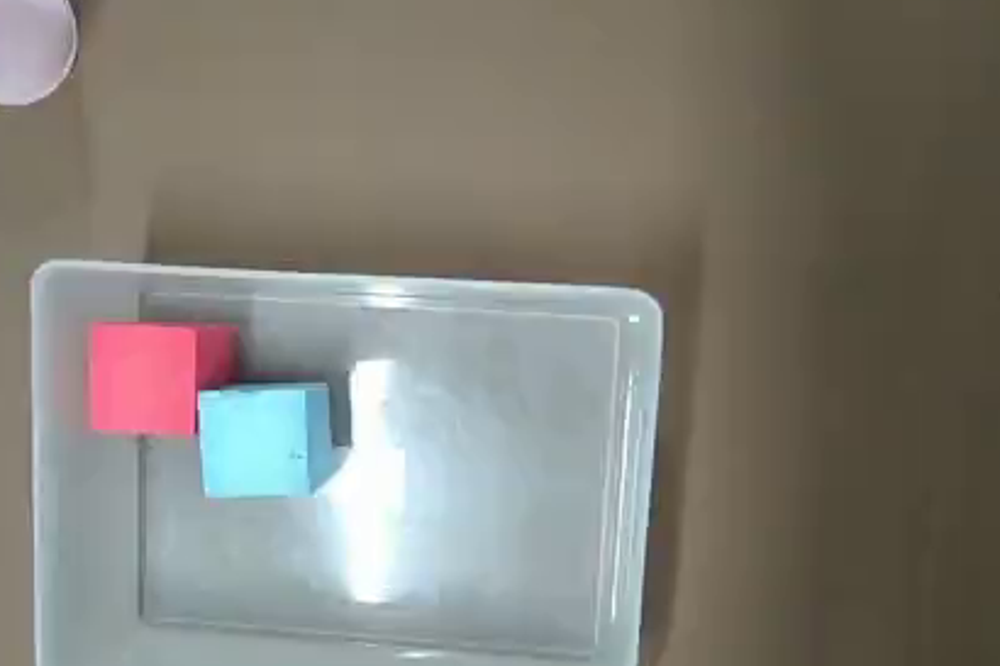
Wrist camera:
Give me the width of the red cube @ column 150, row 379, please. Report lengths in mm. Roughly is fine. About 81 mm.
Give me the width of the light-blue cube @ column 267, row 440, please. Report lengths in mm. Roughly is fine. About 71 mm.
